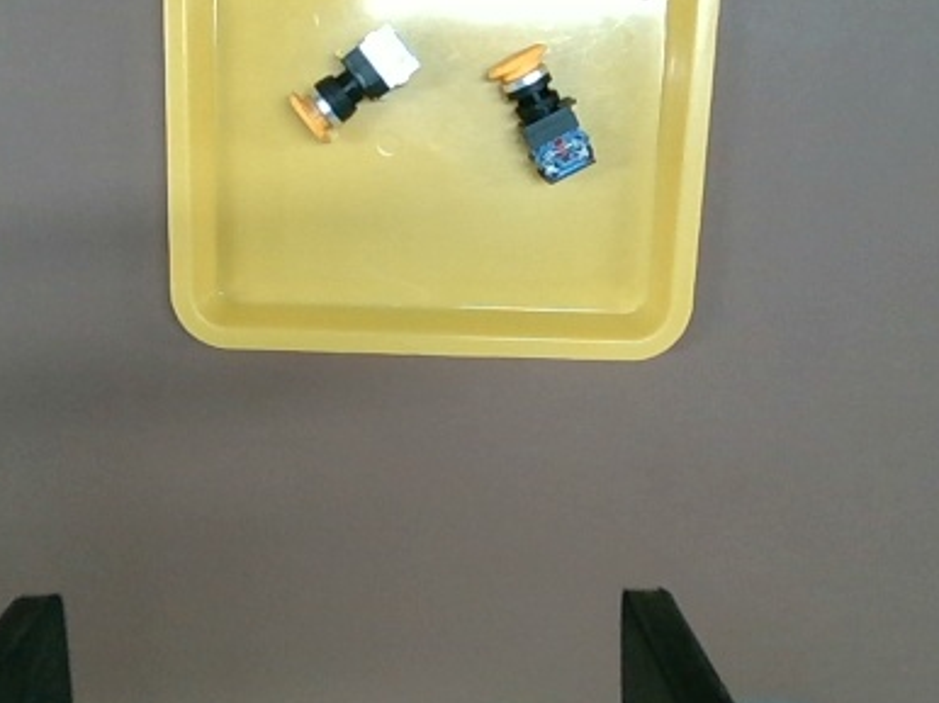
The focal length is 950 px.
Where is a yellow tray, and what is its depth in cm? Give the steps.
Location: (405, 237)
Edges: (169, 132), (704, 146)
Apparent size = sqrt((704 - 169)^2 + (146 - 132)^2) = 535 px
Physical size: about 32.9 cm
Depth = focal length * physical size / apparent size = 950 * 32.9 / 535 = 58.4 cm
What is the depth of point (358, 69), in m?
0.57
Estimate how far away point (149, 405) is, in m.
0.65
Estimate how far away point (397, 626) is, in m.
0.67
